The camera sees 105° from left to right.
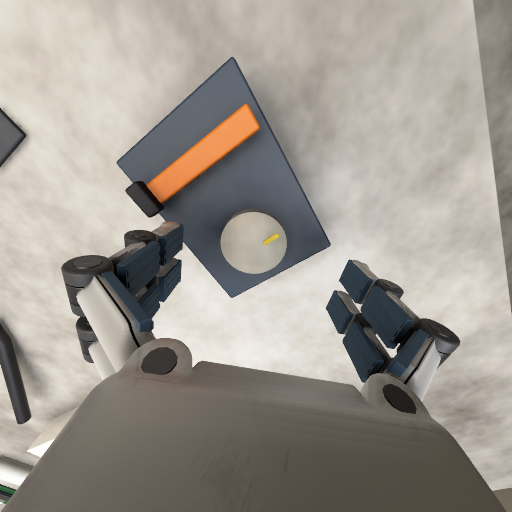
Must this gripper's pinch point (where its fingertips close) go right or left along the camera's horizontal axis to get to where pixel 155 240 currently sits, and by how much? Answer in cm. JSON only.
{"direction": "left", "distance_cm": 6.0}

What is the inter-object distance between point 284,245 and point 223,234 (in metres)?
0.049

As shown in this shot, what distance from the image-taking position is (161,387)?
0.040m

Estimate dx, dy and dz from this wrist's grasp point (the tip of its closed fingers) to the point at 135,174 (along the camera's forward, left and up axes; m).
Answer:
(0.000, 0.097, 0.073)

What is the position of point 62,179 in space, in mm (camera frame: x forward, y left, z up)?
(194, 194, 77)

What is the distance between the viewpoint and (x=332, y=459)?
3.5 cm

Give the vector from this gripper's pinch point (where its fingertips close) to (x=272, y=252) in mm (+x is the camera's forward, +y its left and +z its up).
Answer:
(4, -9, 14)

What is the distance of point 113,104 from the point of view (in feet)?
0.547

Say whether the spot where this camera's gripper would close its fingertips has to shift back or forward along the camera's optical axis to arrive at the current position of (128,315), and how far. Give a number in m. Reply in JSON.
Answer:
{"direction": "back", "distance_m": 0.091}

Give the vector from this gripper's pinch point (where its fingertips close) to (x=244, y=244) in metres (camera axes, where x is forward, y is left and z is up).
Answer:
(-0.001, 0.013, 0.020)

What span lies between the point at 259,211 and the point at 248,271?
5.1 cm

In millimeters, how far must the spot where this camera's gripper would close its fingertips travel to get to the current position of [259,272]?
19

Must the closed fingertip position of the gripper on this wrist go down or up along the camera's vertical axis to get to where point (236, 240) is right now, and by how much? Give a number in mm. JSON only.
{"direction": "up", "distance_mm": 23}

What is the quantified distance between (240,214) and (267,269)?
2.01 inches

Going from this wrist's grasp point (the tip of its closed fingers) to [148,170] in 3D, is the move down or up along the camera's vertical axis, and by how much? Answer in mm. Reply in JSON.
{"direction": "up", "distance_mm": 76}

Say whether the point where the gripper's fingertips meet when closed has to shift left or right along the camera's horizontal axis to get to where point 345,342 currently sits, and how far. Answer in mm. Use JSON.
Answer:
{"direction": "right", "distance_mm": 54}

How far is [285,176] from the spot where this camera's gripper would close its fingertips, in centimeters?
7.3

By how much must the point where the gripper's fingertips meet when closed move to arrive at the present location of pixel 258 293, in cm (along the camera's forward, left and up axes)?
(10.0, 0.1, -3.7)

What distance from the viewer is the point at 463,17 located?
0.140 metres

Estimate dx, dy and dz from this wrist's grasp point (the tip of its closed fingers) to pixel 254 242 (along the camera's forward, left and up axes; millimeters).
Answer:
(-2, 5, 21)
